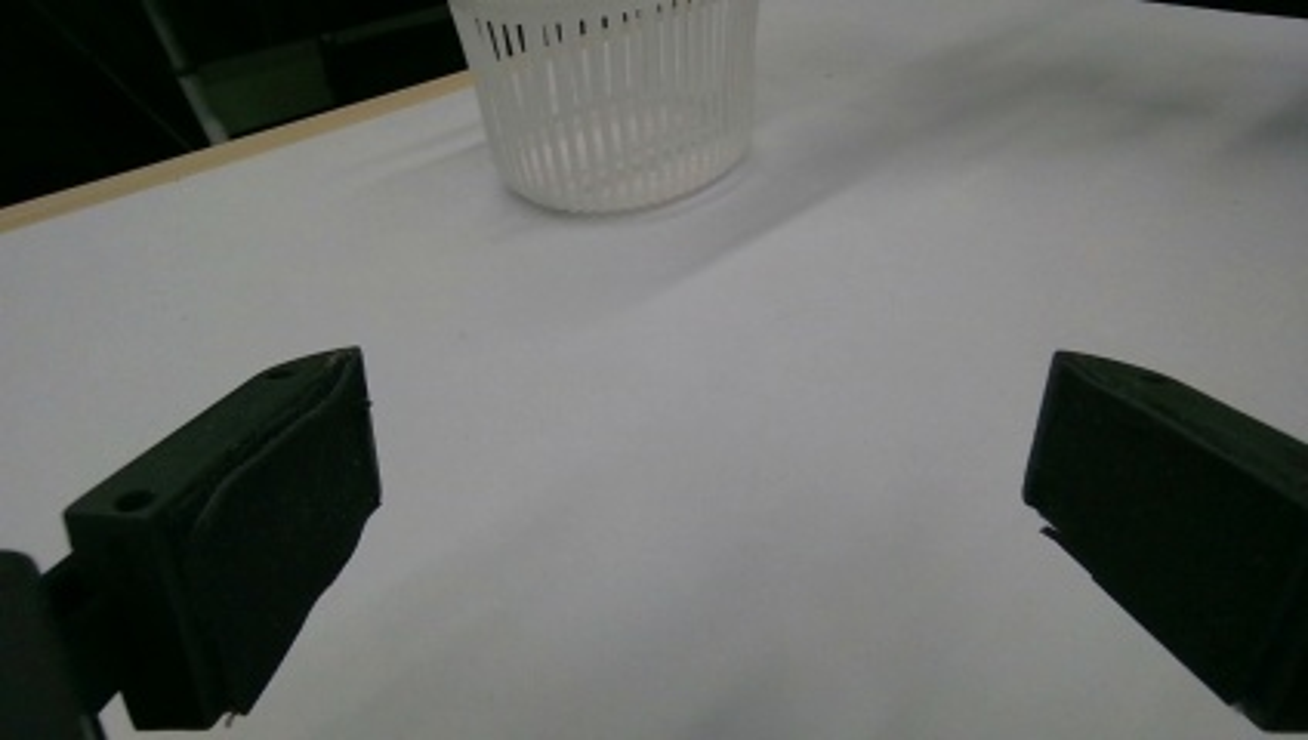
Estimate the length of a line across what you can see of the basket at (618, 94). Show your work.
Actual size ~ 12.2 cm
Opposite edges: (479, 106), (754, 106)
Apparent size = 754 - 479 = 275 px
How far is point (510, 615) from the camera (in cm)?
15.8
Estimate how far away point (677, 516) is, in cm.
17.6
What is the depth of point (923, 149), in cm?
33.0
